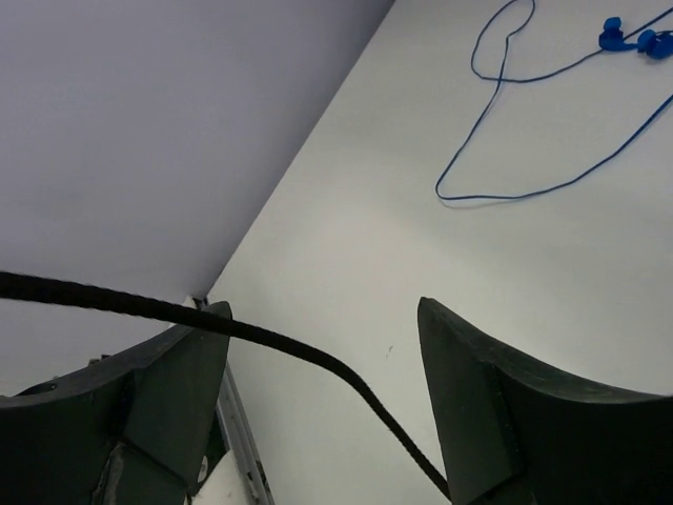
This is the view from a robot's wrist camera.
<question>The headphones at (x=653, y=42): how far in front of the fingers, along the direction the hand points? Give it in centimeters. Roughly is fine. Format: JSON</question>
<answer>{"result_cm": 22}</answer>
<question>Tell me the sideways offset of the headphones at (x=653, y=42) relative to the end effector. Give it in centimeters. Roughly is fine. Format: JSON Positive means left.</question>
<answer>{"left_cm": -23}</answer>
